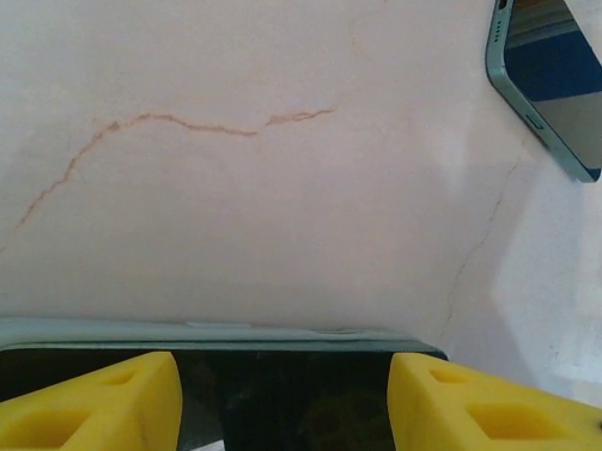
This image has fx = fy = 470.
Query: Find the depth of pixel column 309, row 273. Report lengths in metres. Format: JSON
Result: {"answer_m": 0.14}
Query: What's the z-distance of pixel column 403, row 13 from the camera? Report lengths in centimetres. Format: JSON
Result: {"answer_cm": 16}
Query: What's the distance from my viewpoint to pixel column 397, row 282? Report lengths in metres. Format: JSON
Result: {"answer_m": 0.17}
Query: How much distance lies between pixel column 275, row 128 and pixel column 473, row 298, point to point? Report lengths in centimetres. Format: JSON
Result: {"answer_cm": 14}
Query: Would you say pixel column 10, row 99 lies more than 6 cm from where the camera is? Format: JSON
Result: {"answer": true}
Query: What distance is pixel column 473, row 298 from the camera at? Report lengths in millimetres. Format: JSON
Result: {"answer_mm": 216}
